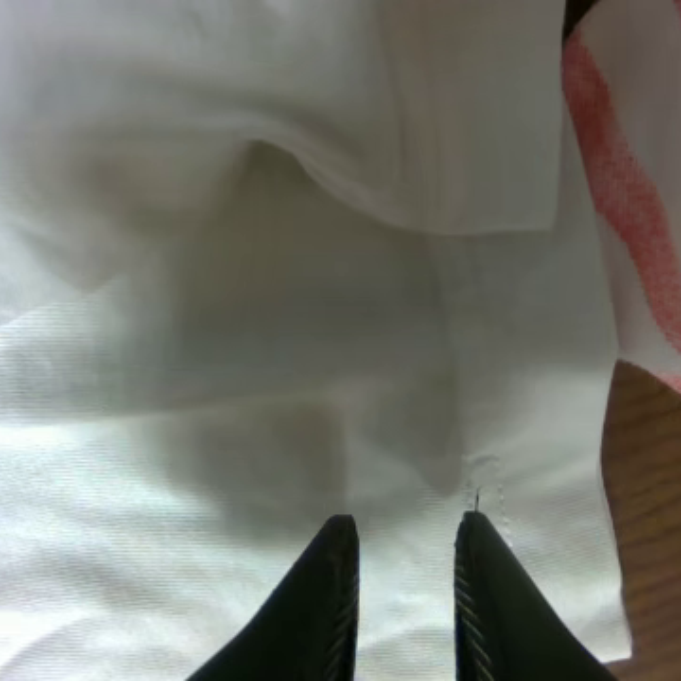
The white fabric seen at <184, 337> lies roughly 50 millimeters from the fingertips.
